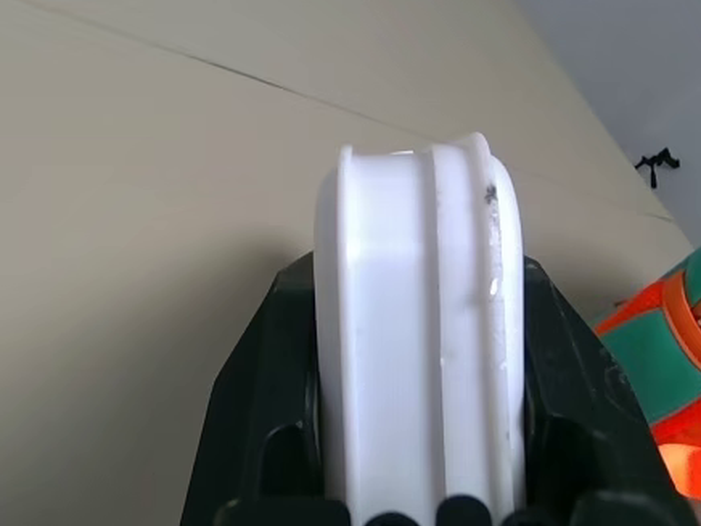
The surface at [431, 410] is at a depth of 82 millimetres.
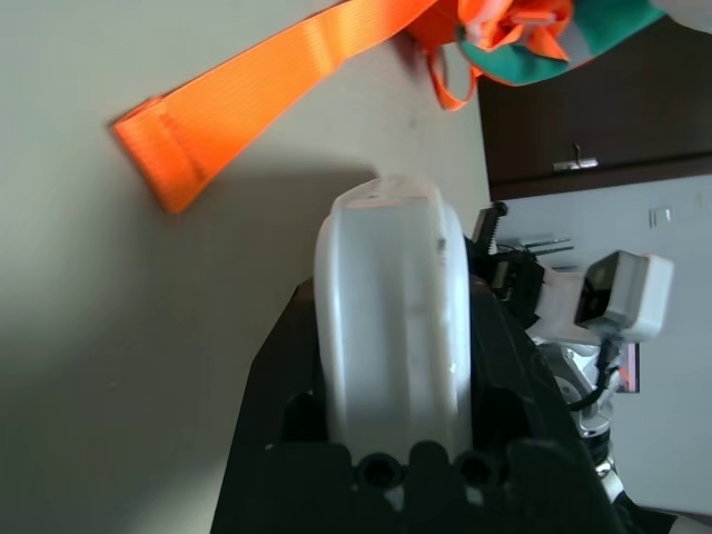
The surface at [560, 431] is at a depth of 69 millimetres.
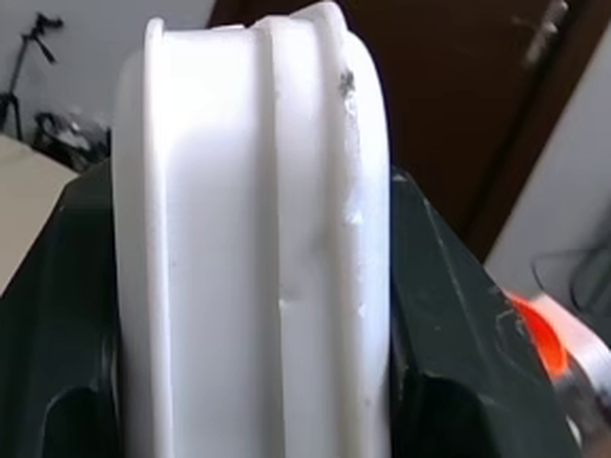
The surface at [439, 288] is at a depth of 92 millimetres.
